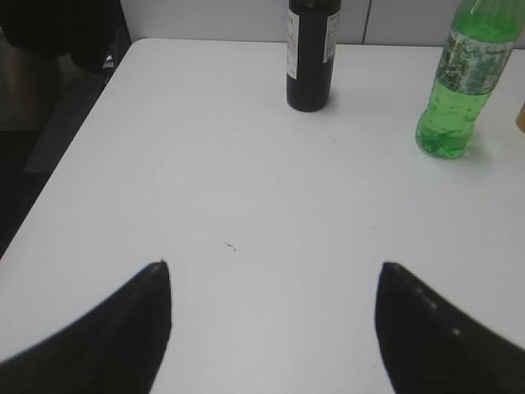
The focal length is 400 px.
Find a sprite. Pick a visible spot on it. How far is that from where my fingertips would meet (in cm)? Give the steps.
Where the fingertips would meet: pixel (272, 294), depth ≈ 12.0 cm
Sprite: pixel (465, 82), depth ≈ 38.8 cm
Ahead = object depth - fingertip depth = 38.8 - 12.0 = 26.8 cm
Right of the fingertips ≈ 18.9 cm
Down from the fingertips ≈ -13.1 cm
Straight-line distance = sqrt(ahead^2 + right^2 + down^2) = sqrt(26.8^2 + 18.9^2 + (-13.1)^2) = 35.3 cm
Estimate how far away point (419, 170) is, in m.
0.462
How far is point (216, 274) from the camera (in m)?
0.363
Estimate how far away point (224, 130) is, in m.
0.500
